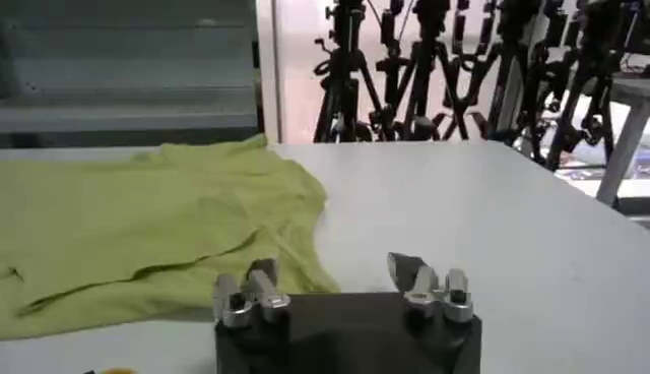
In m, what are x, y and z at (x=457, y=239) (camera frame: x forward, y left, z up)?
(0.293, -0.112, -0.040)

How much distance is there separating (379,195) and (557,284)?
0.586 feet

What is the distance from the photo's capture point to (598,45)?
1029mm

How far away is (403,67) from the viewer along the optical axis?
1.052 meters

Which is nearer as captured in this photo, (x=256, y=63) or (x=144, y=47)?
(x=256, y=63)

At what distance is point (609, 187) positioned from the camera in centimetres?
116.5

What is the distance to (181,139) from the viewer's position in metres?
1.264

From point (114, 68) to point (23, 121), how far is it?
0.379 metres

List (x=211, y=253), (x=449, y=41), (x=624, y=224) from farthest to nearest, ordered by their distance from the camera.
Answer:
1. (x=449, y=41)
2. (x=624, y=224)
3. (x=211, y=253)

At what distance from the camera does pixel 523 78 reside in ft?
3.643

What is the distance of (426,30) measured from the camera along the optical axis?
3.354ft

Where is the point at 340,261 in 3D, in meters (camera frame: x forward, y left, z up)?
(0.264, -0.009, -0.053)

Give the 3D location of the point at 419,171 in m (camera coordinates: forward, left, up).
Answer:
(0.425, -0.115, 0.028)

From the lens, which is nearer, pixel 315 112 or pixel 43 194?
pixel 43 194

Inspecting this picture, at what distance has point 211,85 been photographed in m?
1.225

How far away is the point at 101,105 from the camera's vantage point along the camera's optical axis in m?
1.026

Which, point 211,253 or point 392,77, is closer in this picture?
point 211,253

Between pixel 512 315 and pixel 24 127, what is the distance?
1.186 metres

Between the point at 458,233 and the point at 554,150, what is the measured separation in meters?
1.101

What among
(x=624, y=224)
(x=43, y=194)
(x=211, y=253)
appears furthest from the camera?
(x=43, y=194)

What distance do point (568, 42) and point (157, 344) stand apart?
148.0 cm

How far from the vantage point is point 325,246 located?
0.283m

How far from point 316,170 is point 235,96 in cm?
80.1
